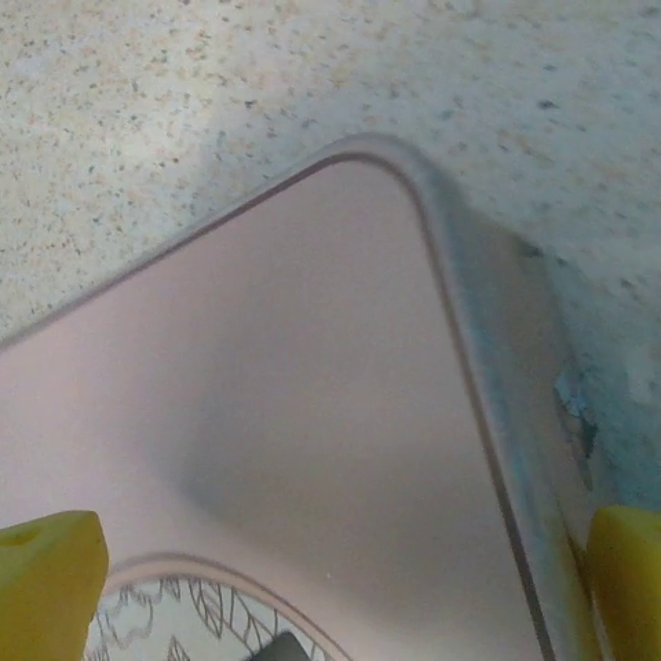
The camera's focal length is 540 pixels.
Q1. Identify whether the bluish scuff near [576, 402] is left or right of the gripper in the image.
A1. right

Q2. tool tip to the lid near [277, 386], distance please
Measure in cm.
A2. 3

Q3. How far must the jaws travel forward to reach the level of the bluish scuff near [576, 402]? Measure in cm.
A3. 5

